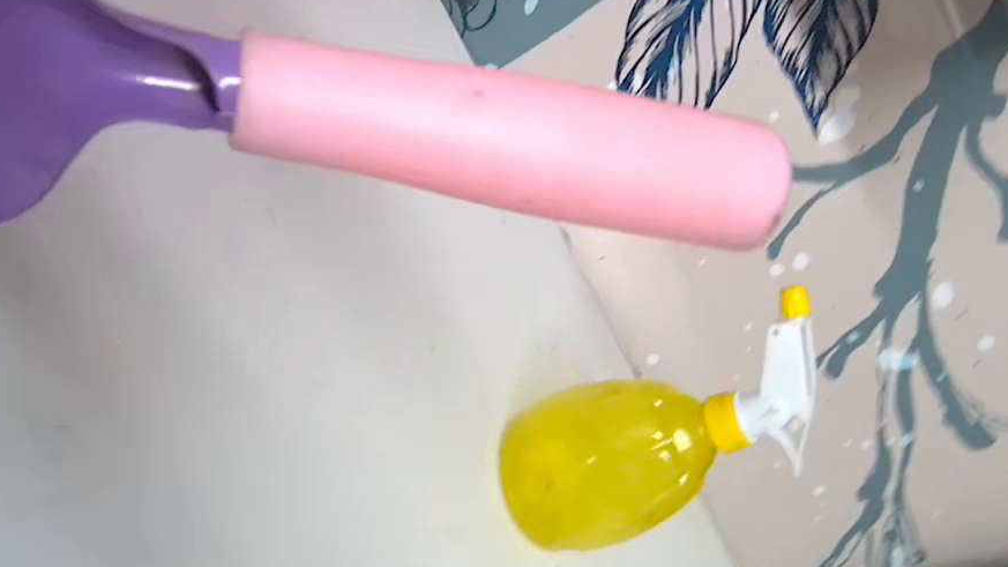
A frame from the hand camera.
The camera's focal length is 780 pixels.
sensor-to-pink handle at (577, 154) distance: 13 cm
the pink handle at (577, 154) estimated length: 9 cm
